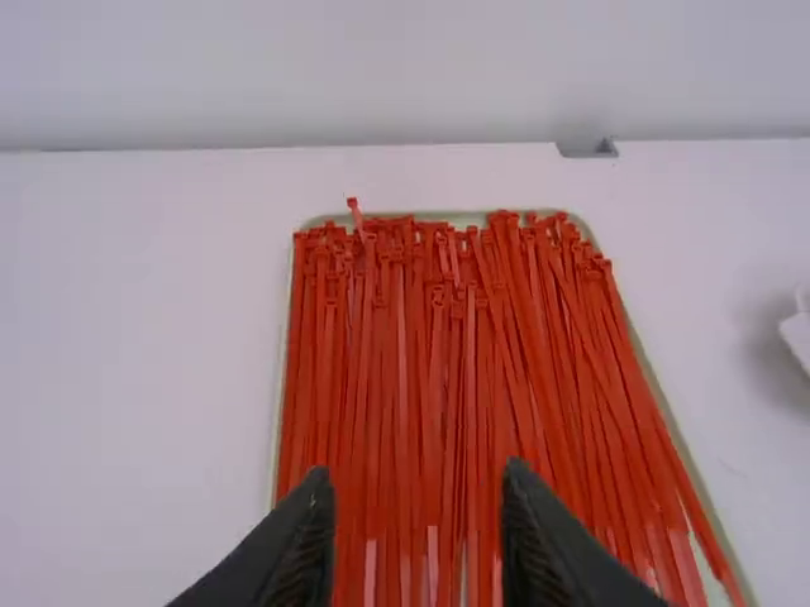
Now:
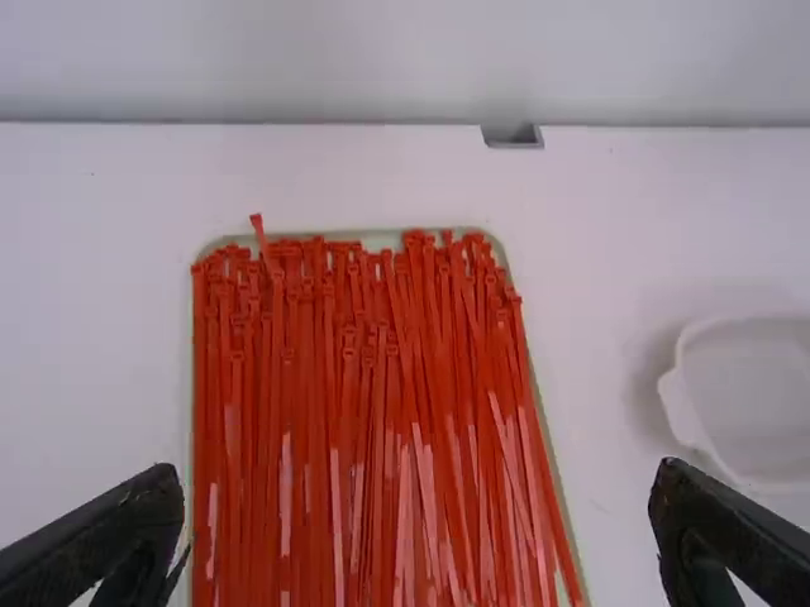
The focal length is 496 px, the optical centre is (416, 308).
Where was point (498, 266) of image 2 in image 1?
[583, 240]
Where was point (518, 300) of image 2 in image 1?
[607, 264]
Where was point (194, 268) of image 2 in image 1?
[295, 235]
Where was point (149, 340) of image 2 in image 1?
[253, 293]
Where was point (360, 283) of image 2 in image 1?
[447, 252]
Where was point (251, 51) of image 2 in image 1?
[354, 81]
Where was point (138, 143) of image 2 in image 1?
[257, 159]
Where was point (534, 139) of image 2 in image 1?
[609, 151]
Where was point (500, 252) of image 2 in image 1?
[585, 230]
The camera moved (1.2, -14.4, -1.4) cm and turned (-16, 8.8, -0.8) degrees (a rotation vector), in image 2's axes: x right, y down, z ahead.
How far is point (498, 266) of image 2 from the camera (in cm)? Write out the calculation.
In image 1: (583, 240)
Lens distortion: small
Without the rotation = (583, 240) rotated by (16, -8.8, 0.8) degrees = (513, 97)
Parallax in y = 97 - 266 = -169 px
Pixels from centre = 97 - 308 = -211 px
Depth = (focal length * move down - pixels from centre * move ahead) / parallax = (496 * (-14.4) - (-211) * (-1.4)) / (-169) = (-7142.4 - 295.4) / (-169) = -7437.8 / (-169) = 44.0 cm
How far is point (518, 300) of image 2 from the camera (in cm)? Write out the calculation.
In image 1: (607, 264)
Lens distortion: small
Without the rotation = (607, 264) rotated by (16, -8.8, 0.8) degrees = (534, 125)
Parallax in y = 125 - 300 = -175 px
Pixels from centre = 125 - 308 = -183 px
Depth = (focal length * move down - pixels from centre * move ahead) / parallax = (496 * (-14.4) - (-183) * (-1.4)) / (-175) = (-7142.4 - 256.2) / (-175) = -7398.6 / (-175) = 42.3 cm
